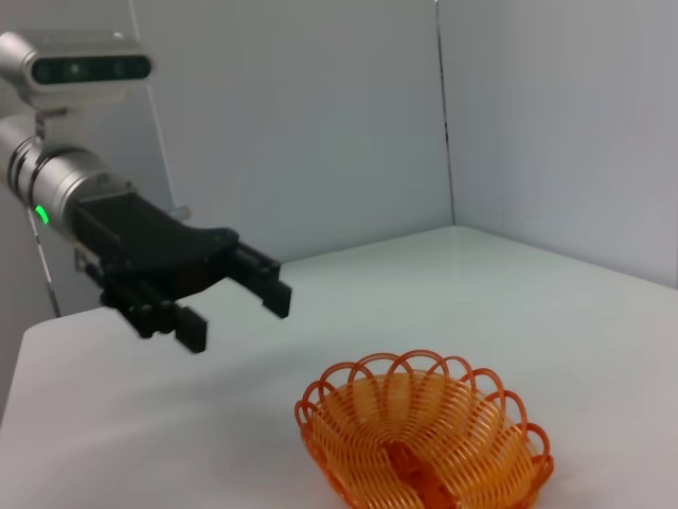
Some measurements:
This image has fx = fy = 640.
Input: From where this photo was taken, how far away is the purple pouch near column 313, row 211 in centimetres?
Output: Can't see any purple pouch
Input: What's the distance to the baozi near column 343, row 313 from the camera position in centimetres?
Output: Not in the image
